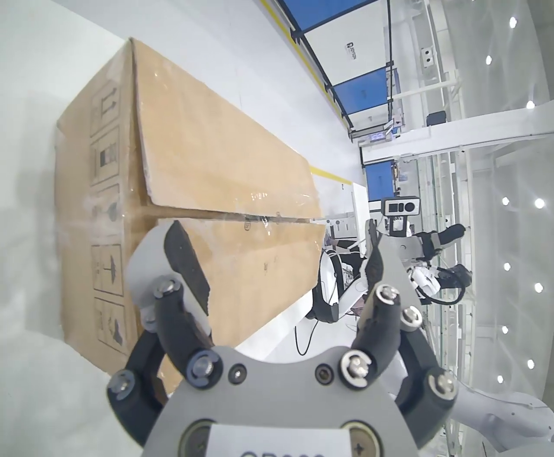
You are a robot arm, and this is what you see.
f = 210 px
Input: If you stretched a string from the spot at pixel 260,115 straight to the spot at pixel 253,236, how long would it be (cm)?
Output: 172.6 cm
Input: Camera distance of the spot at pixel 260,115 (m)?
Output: 1.646 m
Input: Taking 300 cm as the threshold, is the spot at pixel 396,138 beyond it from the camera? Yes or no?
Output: yes
